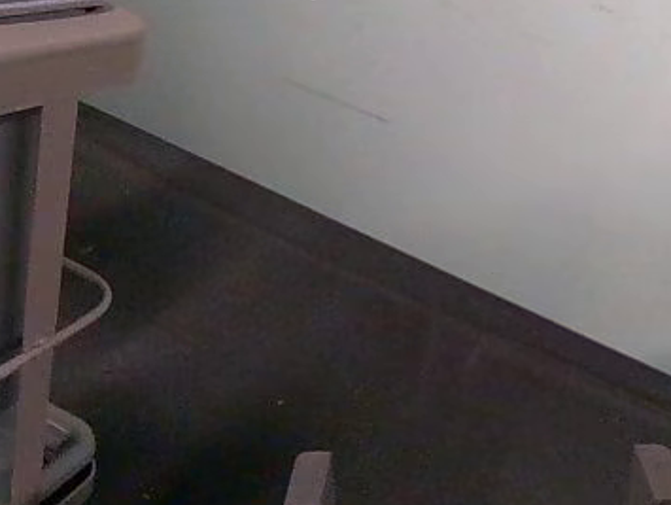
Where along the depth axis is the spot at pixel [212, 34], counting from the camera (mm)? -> Approximately 785 millimeters.
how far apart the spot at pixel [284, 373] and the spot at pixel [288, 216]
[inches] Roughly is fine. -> Approximately 5 inches.
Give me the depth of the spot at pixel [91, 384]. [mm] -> Approximately 311 millimeters.
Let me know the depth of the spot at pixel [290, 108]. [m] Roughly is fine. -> Approximately 0.78 meters.
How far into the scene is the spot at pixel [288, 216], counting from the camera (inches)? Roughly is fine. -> Approximately 17 inches.
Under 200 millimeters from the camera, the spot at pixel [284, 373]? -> Nope.
